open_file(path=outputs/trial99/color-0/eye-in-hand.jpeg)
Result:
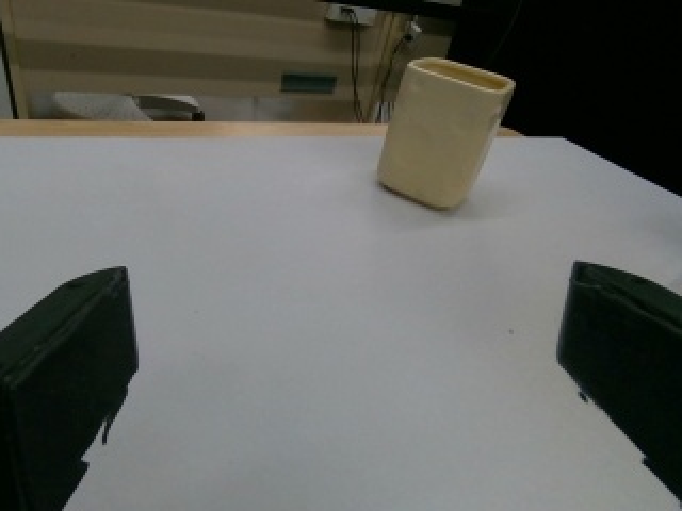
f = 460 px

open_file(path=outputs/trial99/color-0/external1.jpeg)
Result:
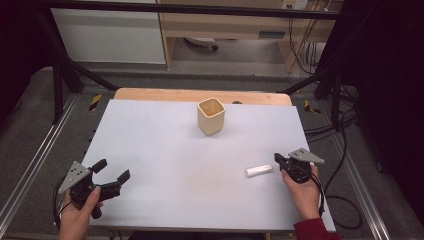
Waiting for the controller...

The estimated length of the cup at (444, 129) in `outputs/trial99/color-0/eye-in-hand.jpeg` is 132 mm.
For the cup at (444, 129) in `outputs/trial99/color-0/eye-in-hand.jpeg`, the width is 86 mm.
